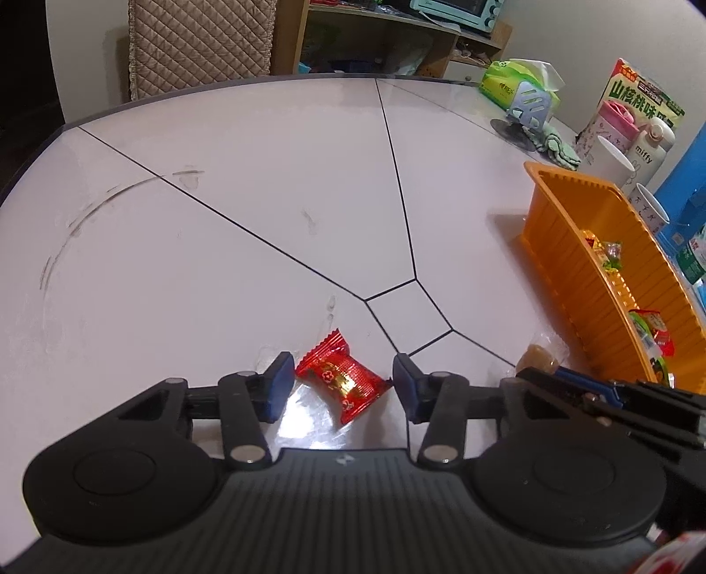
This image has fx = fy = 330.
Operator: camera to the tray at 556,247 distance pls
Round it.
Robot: 0.24 meters.
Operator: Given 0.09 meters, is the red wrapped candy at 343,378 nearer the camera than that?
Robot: no
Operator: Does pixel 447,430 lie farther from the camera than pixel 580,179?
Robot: no
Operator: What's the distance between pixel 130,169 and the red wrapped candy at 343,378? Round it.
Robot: approx 0.26 meters
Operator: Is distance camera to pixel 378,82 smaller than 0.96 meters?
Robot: yes
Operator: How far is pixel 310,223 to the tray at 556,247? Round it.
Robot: Looks like 0.21 meters.
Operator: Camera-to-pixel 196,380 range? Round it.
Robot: I'd estimate 0.16 meters.
